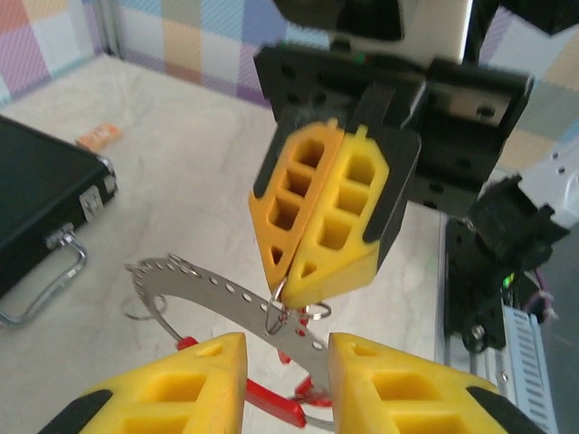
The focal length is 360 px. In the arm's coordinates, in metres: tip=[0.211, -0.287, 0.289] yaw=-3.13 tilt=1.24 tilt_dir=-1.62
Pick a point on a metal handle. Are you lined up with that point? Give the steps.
Metal handle: at (67, 240)
Going straight down, the gripper lands: below the picture
Offset right in the picture ~ -0.205 m
Offset up in the picture ~ 0.219 m
Picture right, in the arm's axes = (cos(yaw), sin(yaw)) = (cos(-3.13), sin(-3.13)) = (-1.000, -0.012)
Picture up, in the arm's axes = (-sin(yaw), cos(yaw)) = (0.012, -1.000)
Move = offset right * picture right + offset up * picture up = -0.205 * (-1.000, -0.012) + 0.219 * (0.012, -1.000) = (0.208, -0.217) m
Target = tip + move = (0.211, -0.287) + (0.208, -0.217) = (0.419, -0.504) m
Length of the move = sqrt(0.208**2 + (-0.217)**2) = 0.301 m
Lined up (within 0.02 m)? 0.301 >= 0.02, so no
